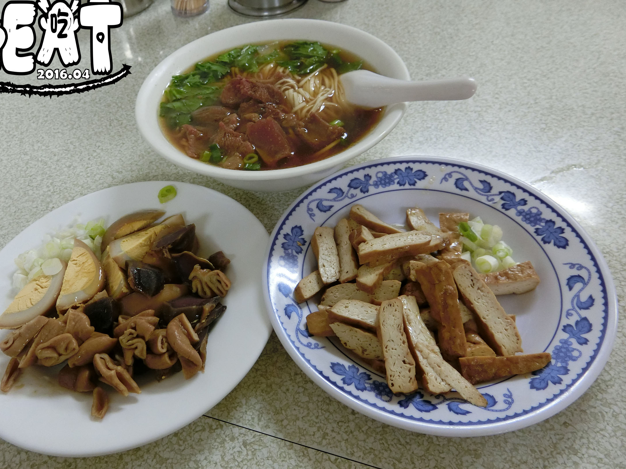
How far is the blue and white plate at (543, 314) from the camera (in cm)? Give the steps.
Edge pixels: (265, 294), (617, 297)
Real span across the line of sight ≈ 21.8 cm
Span in the image = √((617 - 265)² + (297 - 294)²) = 352 px
Focal length ≈ 500 px
Depth = focal length · real span / span in the image = 500 · 21.8 / 352 = 31.0 cm
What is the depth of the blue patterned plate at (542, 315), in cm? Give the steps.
Edge pixels: (265, 300), (617, 300)
Real span across the line of sight ≈ 21.8 cm
Span in the image = 617 - 265 = 352 px
Depth = focal length · real span / span in the image = 500 · 21.8 / 352 = 31.0 cm
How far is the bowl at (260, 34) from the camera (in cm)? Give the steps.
Edge pixels: (135, 106), (405, 106)
Real span across the line of sight ≈ 21.4 cm
Span in the image = 405 - 135 = 270 px
Depth = focal length · real span / span in the image = 500 · 21.4 / 270 = 39.6 cm
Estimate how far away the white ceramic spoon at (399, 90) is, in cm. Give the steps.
Edge pixels: (341, 83), (474, 94)
Real span across the line of sight ≈ 9.7 cm
Span in the image = √((474 - 341)² + (94 - 83)²) = 133 px
Depth = focal length · real span / span in the image = 500 · 9.7 / 133 = 36.5 cm
